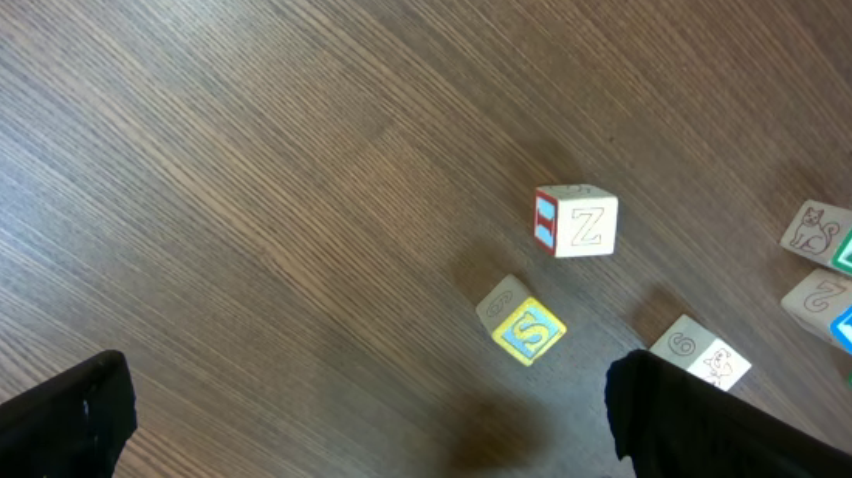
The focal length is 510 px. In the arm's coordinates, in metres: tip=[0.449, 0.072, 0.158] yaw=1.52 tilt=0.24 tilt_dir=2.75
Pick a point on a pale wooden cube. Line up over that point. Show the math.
Pale wooden cube: pixel (690, 347)
Spot straight below the gripper: (352, 192)
Offset right in the image ≈ 0.186 m
Offset up in the image ≈ -0.085 m
Image right, in the arm's axes = (cos(yaw), sin(yaw)) = (cos(1.52), sin(1.52)) = (0.051, 0.999)
Image up, in the arm's axes = (-sin(yaw), cos(yaw)) = (-0.999, 0.051)
Move = offset right × image right + offset up × image up = 0.186 × (0.051, 0.999) + (-0.085) × (-0.999, 0.051) = (0.094, 0.181) m
New position = tip + move = (0.449, 0.072) + (0.094, 0.181) = (0.543, 0.253) m
Length of the move = √(0.094² + 0.181²) = 0.204 m
Lined up before moving (within 0.02 m)? 0.204 ≥ 0.02, so no
